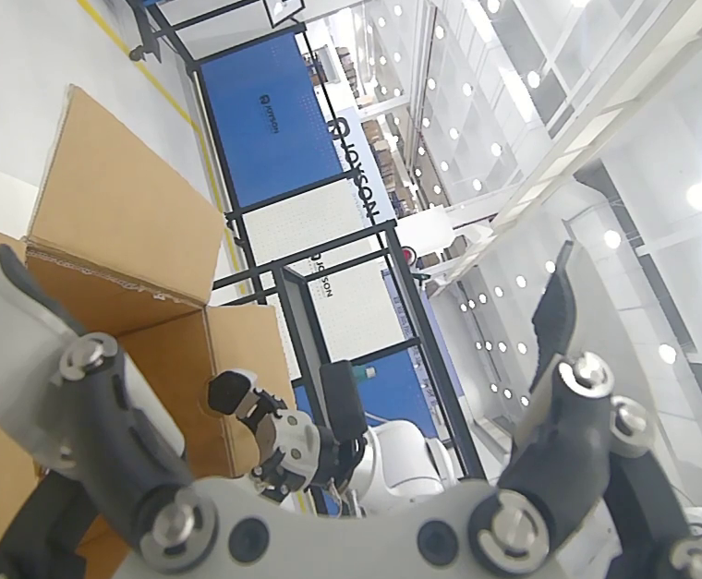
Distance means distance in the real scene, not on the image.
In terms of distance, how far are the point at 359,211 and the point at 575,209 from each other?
3878 mm

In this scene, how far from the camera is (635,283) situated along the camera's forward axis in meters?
5.29

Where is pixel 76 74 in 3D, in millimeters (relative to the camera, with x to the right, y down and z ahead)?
(-1217, -940, 1794)

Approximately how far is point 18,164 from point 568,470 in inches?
68.19

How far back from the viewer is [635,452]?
0.08m

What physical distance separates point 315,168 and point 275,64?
1.00 meters

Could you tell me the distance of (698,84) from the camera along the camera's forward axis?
13.453ft

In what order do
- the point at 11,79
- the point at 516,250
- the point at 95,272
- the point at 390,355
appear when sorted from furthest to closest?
the point at 516,250, the point at 390,355, the point at 11,79, the point at 95,272

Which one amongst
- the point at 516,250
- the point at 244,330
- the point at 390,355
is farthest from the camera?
the point at 516,250

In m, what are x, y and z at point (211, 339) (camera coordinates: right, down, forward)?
(-0.177, 0.063, 0.570)

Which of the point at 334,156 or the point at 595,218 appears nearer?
the point at 334,156

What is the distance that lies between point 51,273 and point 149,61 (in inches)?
117.03

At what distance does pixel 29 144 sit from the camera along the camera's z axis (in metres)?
1.41

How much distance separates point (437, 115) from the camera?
5.74 m

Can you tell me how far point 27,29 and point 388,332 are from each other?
2703 mm

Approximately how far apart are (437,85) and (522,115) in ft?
3.87

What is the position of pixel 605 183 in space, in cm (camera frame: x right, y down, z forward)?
(335.6, -138.2, 564.8)

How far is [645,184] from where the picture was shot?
4964 millimetres

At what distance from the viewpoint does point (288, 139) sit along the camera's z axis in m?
3.41

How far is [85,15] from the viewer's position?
198.0cm

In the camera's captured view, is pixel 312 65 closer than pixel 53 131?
No

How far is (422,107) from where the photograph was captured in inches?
223.16

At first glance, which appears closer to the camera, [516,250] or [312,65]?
[312,65]
